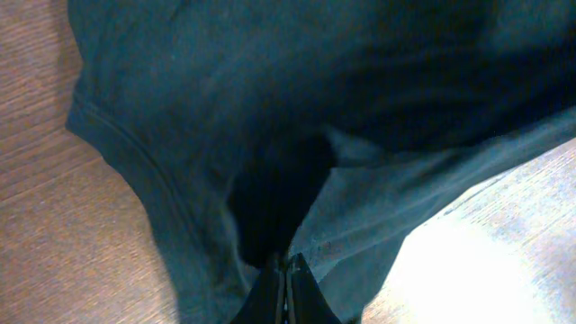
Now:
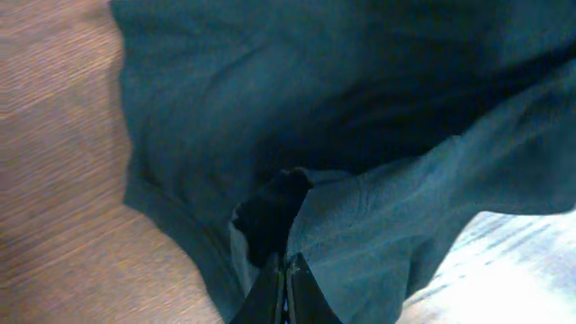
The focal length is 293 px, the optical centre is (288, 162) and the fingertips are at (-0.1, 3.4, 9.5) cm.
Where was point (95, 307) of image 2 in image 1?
[48, 258]
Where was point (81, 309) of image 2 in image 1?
[30, 260]
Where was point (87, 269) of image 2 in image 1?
[37, 216]
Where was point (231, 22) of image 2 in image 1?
out of view
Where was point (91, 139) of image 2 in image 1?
[37, 64]
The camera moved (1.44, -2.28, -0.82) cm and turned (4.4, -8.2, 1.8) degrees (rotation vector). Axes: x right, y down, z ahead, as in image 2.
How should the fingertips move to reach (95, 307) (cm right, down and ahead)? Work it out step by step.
Same point in image 1: (48, 258)
Lens distortion: small
Corrected for the turn = (48, 258) rotated by (-4.4, 8.2, -1.8) degrees = (109, 279)
Shift in y = 279 − 307 = -28 px
Pixels from centre = 279 − 162 = 117 px
Depth = (focal length × move down − pixels from centre × move ahead) / shift = (293 × (-2.28) − 117 × (-0.82)) / (-28) = (-668.04 − (-95.94)) / (-28) = -572.1 / (-28) = 20.4 cm
Right of the camera ≈ -13.6 cm
Down from the camera ≈ 10.2 cm
From the fingertips = (right, down, depth) − fingertips = (-13.6, 10.2, 20.4) − (-0.1, 3.4, 9.5) = (-13.5, 6.8, 10.9) cm
Between the fingers? no
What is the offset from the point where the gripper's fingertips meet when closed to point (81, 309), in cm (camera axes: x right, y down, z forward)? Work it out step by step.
Same point in image 1: (30, 260)
Lens distortion: small
Corrected for the turn = (30, 260) rotated by (-4.4, 8.2, -1.8) degrees = (94, 281)
Shift in y = 281 − 309 = -28 px
Pixels from centre = 281 − 162 = 119 px
Depth = (focal length × move down − pixels from centre × move ahead) / shift = (293 × (-2.28) − 119 × (-0.82)) / (-28) = (-668.04 − (-97.58)) / (-28) = -570.46 / (-28) = 20.4 cm
Right of the camera ≈ -14.6 cm
Down from the camera ≈ 10.3 cm
From the fingertips = (right, down, depth) − fingertips = (-14.6, 10.3, 20.4) − (-0.1, 3.4, 9.5) = (-14.5, 6.9, 10.9) cm
Between the fingers? no
